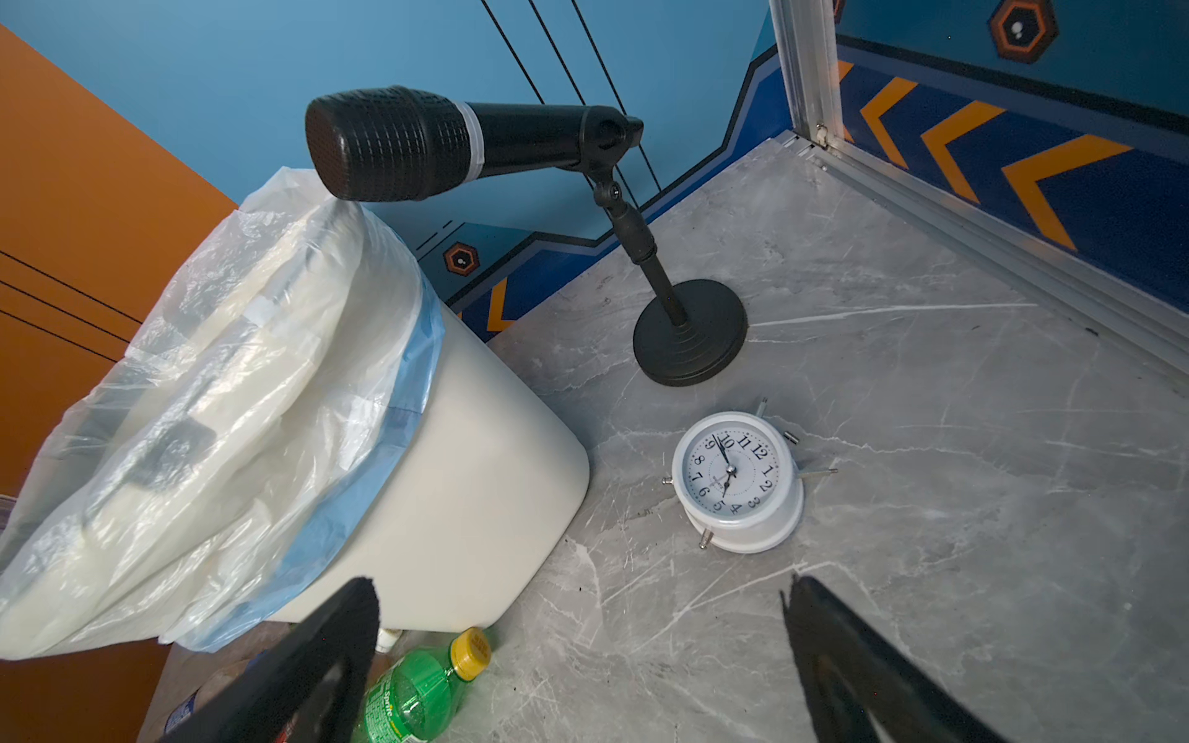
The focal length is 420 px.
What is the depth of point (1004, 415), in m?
0.262
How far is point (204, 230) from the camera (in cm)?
45.3
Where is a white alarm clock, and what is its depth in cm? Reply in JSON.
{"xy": [737, 475], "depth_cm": 29.1}
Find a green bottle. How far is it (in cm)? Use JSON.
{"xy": [415, 698], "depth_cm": 31.9}
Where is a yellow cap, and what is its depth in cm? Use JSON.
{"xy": [468, 648], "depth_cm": 32.8}
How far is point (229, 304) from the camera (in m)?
0.345
